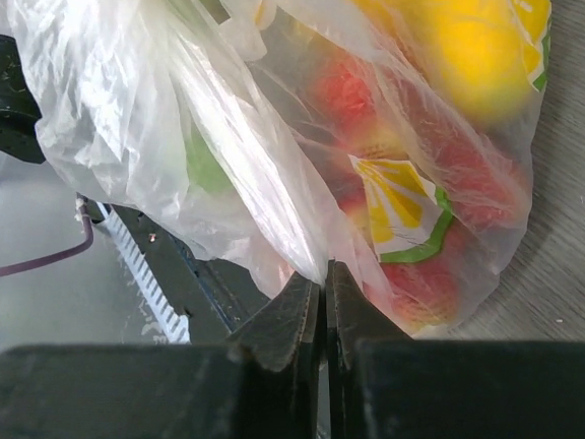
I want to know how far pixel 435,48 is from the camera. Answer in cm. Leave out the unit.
19.7

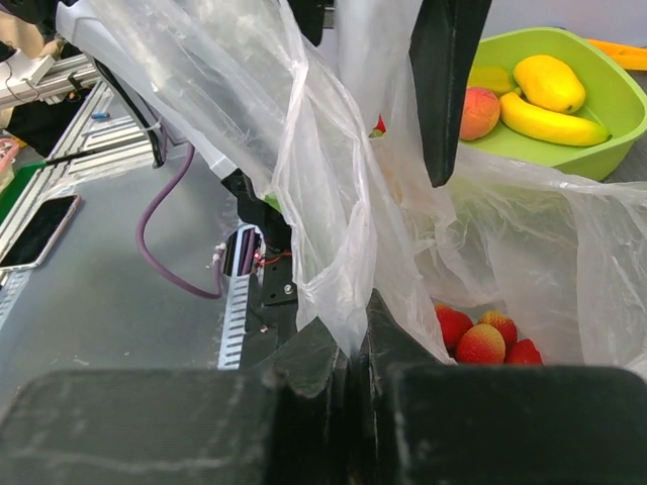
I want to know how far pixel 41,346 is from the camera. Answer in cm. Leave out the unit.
58.8

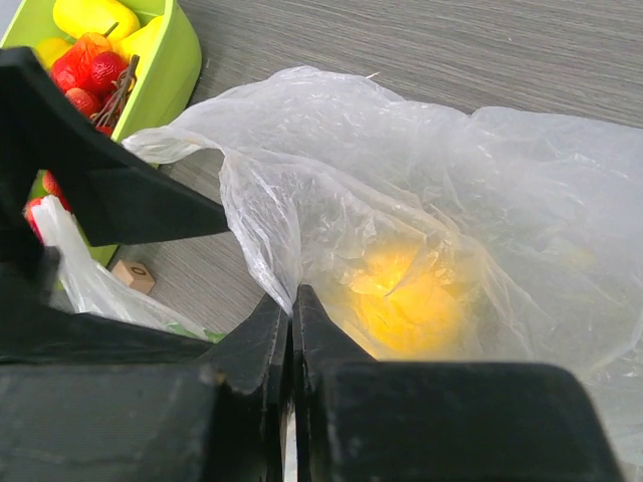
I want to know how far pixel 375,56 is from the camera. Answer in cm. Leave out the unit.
37.7

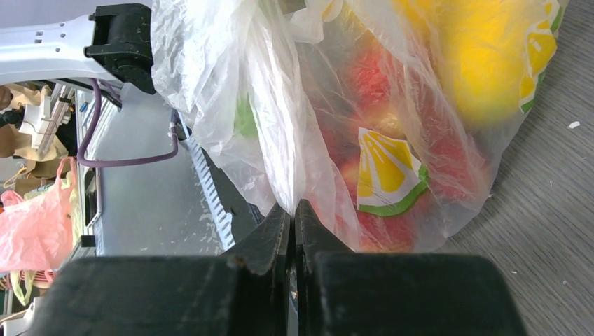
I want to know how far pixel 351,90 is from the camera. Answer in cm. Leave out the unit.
21.9

